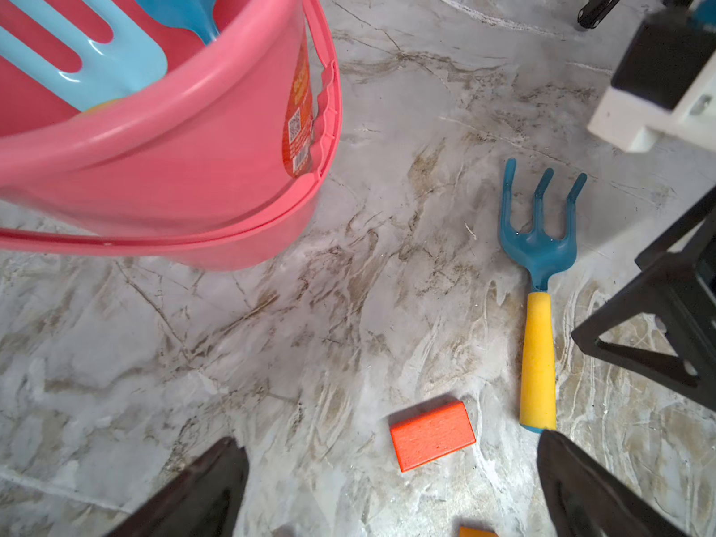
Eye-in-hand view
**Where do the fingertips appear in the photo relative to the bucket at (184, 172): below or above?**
The fingertips appear below the bucket at (184, 172) in the photo.

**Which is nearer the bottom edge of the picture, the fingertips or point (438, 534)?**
Point (438, 534) is closer to the bottom edge than the fingertips.

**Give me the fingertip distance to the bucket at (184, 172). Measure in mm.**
120 mm, roughly.

